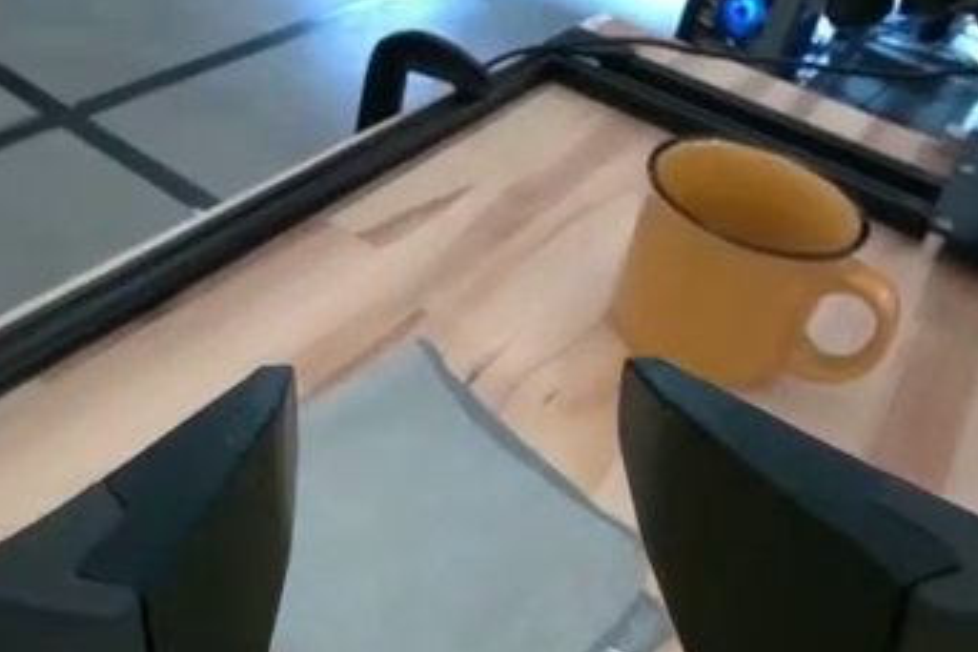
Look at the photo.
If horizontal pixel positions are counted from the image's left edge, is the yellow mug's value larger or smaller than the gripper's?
larger
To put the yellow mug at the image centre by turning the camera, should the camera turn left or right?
right
